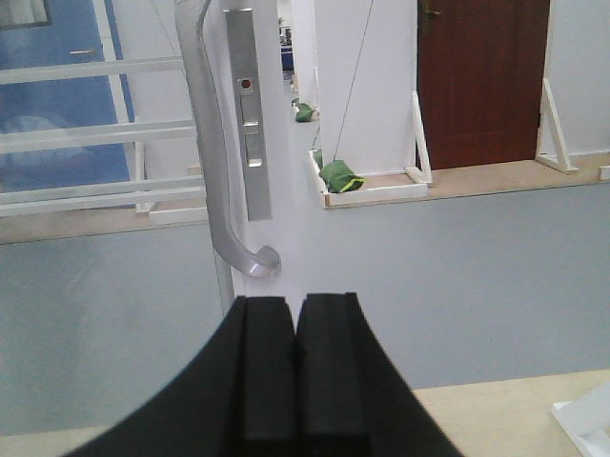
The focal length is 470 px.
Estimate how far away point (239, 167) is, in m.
0.509
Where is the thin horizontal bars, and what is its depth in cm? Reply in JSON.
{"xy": [91, 133], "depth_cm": 50.4}
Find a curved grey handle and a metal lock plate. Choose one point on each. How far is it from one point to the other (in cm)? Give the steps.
Curved grey handle: at (212, 143), depth ≈ 44.6 cm
Metal lock plate: at (248, 105), depth ≈ 49.0 cm
Offset across the image ≈ 5.5 cm
Depth offset = 49.0 - 44.6 = 4.4 cm
Straight-line distance = √(offset across the image² + depth offset²) = √(5.5² + 4.4²) = 7.0 cm
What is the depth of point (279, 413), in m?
0.078
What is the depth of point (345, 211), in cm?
289.1
